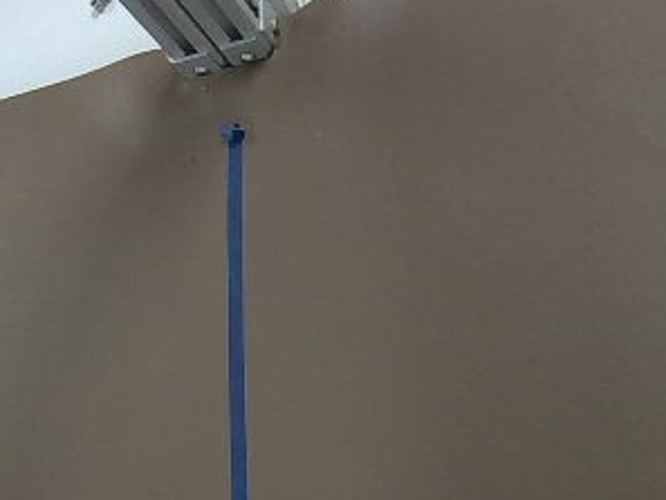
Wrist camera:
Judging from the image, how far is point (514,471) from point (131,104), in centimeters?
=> 36.1 cm
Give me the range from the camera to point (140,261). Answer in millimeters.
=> 663 mm
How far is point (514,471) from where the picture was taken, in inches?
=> 20.9 in
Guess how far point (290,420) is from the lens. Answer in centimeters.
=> 58.6 cm
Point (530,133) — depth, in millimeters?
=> 597 mm
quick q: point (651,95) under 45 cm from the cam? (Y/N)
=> N
